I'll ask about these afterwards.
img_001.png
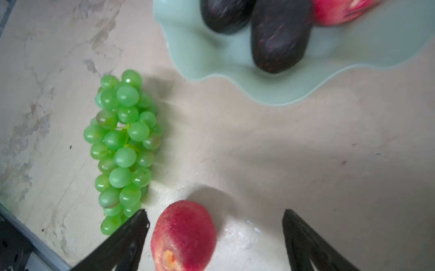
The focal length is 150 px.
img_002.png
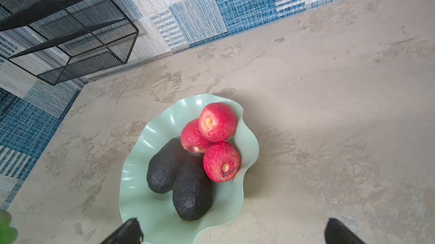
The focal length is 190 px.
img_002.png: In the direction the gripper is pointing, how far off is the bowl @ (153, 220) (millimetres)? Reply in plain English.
Depth-wise, along the approach, the bowl @ (153, 220) lies in front of the fingers by 125 mm.
